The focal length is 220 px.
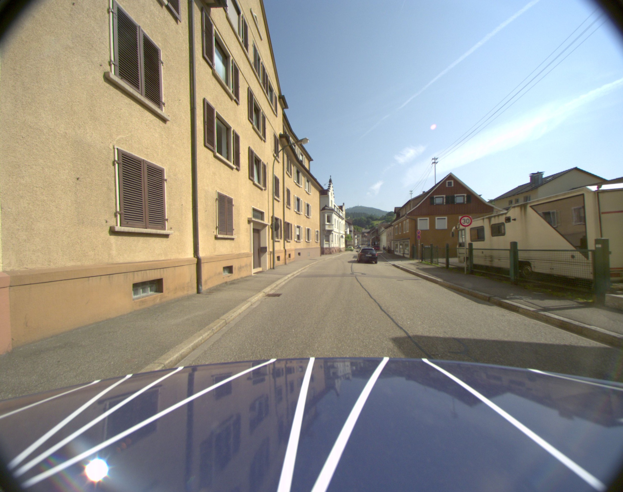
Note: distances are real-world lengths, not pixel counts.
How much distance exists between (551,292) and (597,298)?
2.45 metres

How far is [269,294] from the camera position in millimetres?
7772

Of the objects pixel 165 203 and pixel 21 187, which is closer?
pixel 21 187

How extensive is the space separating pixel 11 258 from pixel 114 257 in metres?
1.33

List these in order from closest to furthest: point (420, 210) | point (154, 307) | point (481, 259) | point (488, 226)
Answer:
point (154, 307), point (488, 226), point (481, 259), point (420, 210)

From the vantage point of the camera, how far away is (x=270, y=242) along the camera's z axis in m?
13.9

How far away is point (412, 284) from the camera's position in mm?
9921

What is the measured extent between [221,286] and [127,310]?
347 cm

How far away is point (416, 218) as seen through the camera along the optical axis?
25513mm

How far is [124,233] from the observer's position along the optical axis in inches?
172

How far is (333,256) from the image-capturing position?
34.1 m

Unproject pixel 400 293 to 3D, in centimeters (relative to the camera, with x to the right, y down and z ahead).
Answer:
(313, 161, 779)

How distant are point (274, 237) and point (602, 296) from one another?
12.6m

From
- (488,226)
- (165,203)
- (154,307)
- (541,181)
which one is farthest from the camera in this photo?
(541,181)

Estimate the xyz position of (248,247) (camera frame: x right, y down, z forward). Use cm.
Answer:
(-306, -3, 1042)

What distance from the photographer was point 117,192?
14.0ft

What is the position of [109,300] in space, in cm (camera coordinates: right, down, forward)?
(-377, 97, 405)

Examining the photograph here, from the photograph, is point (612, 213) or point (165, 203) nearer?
point (165, 203)

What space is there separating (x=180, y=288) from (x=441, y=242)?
2651cm

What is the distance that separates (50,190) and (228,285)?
18.4 feet

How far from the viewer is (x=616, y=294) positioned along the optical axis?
16.5ft

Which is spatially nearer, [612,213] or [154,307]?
[154,307]

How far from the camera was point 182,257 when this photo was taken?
19.8ft
